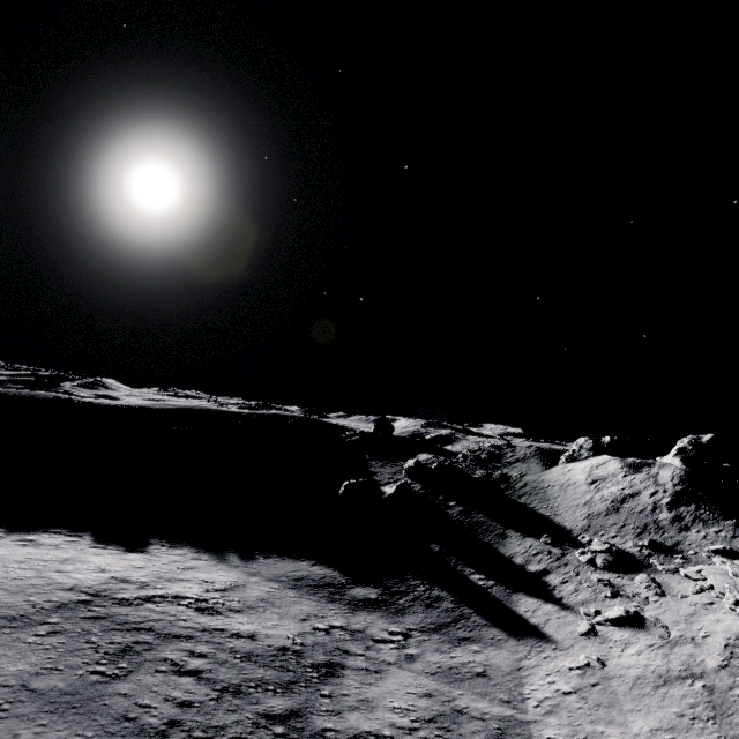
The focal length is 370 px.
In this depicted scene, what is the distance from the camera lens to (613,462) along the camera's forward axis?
1372 inches

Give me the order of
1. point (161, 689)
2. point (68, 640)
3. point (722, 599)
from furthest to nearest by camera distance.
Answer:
point (722, 599) → point (68, 640) → point (161, 689)

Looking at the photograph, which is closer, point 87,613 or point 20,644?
point 20,644

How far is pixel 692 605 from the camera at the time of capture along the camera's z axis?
1917 centimetres

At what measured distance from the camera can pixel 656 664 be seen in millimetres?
16391

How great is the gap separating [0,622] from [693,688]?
27200 mm

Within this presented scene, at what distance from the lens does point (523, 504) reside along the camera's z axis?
32406 mm

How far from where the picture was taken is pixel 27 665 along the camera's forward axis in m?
12.1

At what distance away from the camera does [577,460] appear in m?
38.0

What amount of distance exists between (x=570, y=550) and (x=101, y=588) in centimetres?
2809

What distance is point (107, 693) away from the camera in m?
11.7

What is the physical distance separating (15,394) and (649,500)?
6884 centimetres

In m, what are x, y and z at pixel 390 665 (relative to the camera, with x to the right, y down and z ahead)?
(0.94, 13.08, 16.31)

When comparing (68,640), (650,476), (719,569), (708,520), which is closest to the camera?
(68,640)

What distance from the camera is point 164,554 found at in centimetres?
2270

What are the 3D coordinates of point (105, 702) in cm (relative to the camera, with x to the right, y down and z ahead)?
(-812, 1026, 1138)

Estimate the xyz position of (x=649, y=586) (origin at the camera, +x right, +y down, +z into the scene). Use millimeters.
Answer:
(15926, 12314, 21016)

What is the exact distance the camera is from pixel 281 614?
18.4 m

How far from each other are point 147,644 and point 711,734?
21.0 m

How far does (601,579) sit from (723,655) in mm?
6289

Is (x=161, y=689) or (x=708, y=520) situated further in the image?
(x=708, y=520)

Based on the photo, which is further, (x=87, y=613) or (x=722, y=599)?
(x=722, y=599)

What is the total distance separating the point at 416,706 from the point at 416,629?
5.33 m
